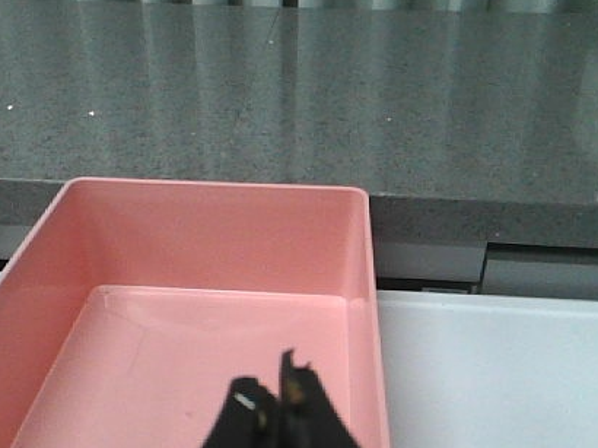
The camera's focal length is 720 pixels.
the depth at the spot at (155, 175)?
~60.4 centimetres.
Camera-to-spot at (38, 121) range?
~69.9 centimetres.
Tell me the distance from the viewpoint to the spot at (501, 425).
~49.6 centimetres.
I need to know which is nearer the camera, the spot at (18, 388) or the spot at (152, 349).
The spot at (18, 388).
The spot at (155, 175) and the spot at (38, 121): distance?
~17.5 centimetres.
